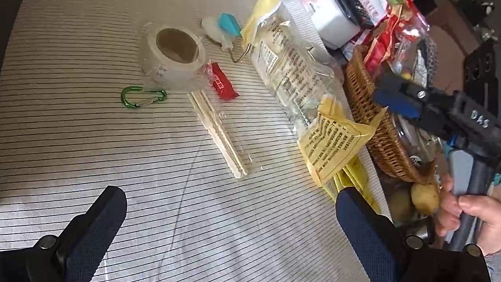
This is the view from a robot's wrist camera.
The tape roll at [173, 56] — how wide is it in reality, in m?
Approx. 0.062 metres.
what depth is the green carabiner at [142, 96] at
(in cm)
Approx. 21.3 centimetres.
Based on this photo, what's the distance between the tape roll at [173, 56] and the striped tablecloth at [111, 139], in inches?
Approx. 3.7 inches.
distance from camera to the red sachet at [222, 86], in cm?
Approx. 26.6 centimetres.
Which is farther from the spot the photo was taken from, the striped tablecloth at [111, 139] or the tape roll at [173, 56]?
The tape roll.
